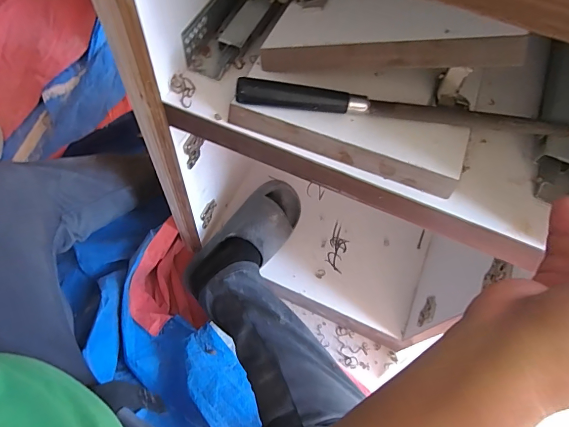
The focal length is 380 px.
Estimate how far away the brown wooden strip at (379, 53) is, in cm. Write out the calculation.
Opposite edges: (261, 63), (527, 51)
Physical span ≈ 24.0 cm
Apparent span = √((527 − 261)² + (63 − 51)²) = 266 px
Depth = focal length × physical span / apparent span = 380 × 24.0 / 266 = 34.3 cm
